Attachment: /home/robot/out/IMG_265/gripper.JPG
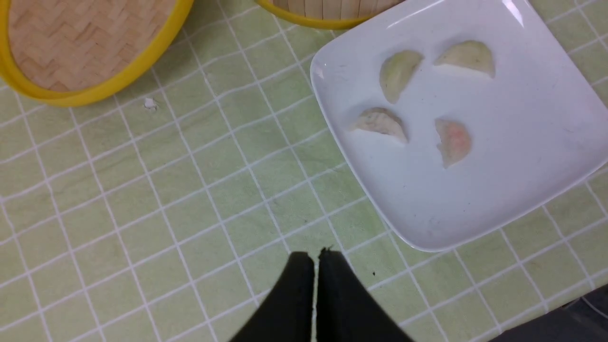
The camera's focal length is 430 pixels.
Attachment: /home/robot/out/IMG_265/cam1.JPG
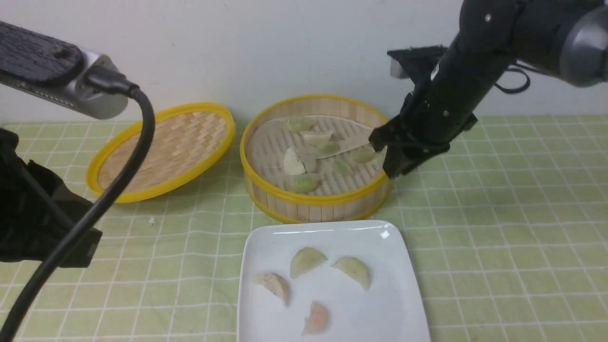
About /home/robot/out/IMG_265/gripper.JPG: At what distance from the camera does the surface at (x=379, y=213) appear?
~41.3 cm

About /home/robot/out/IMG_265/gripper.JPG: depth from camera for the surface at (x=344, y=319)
~8.0 cm

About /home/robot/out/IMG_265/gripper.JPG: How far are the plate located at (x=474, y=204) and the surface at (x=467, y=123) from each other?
~8.1 cm

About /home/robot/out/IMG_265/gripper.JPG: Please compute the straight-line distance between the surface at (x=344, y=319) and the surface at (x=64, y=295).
~41.8 cm

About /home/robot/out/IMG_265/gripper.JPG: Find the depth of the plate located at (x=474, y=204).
~40.6 cm

